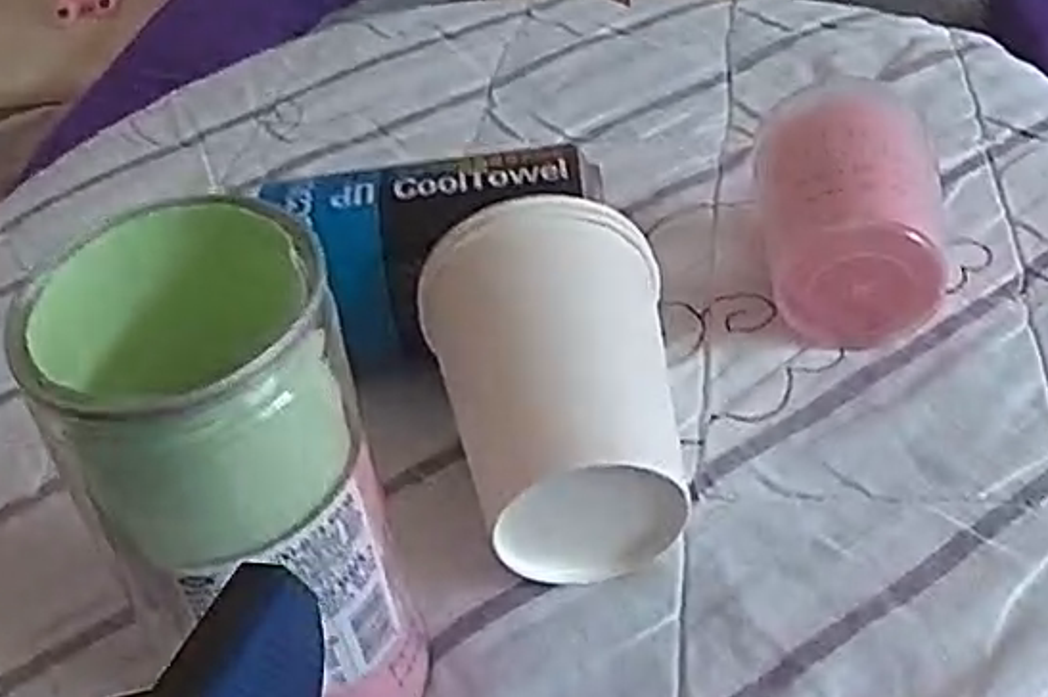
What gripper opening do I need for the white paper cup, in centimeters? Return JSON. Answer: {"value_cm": 5.9}
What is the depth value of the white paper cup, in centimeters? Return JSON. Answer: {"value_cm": 32.3}
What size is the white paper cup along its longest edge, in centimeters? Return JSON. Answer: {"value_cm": 11.0}
